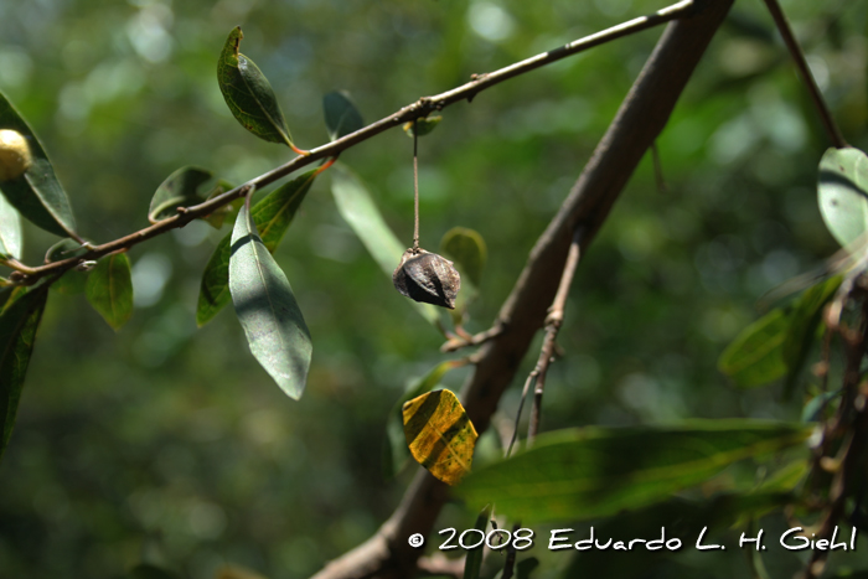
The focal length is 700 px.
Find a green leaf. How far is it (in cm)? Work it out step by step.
Position in the image: (620, 468)
Edges: (461, 495), (809, 430)
Size in the image = √((809 − 461)² + (495 − 430)²) = 354 px
Real size ≈ 4.8 cm
Distance from the camera = focal length × real size ÷ size in the image = 700 × 4.8 ÷ 354 = 9.5 cm
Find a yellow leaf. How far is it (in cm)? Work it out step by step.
Position in the image: (440, 435)
Edges: (424, 394), (458, 480)
Size in the image = √((458 − 424)² + (480 − 394)²) = 92 px
Real size ≈ 1.6 cm
Distance from the camera = focal length × real size ÷ size in the image = 700 × 1.6 ÷ 92 = 12.2 cm
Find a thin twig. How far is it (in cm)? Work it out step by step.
Position in the image: (554, 330)
Edges: (527, 441), (579, 226)
Size in the image = √((579 − 527)² + (441 − 226)²) = 221 px
Real size ≈ 4.4 cm
Distance from the camera = focal length × real size ÷ size in the image = 700 × 4.4 ÷ 221 = 13.9 cm
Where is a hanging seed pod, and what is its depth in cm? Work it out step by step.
Position in the image: (427, 278)
Edges: (398, 264), (456, 293)
Size in the image = √((456 − 398)² + (293 − 264)²) = 65 px
Real size ≈ 1.1 cm
Distance from the camera = focal length × real size ÷ size in the image = 700 × 1.1 ÷ 65 = 11.8 cm
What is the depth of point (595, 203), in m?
0.161
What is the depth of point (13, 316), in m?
0.128
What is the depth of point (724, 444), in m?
0.100
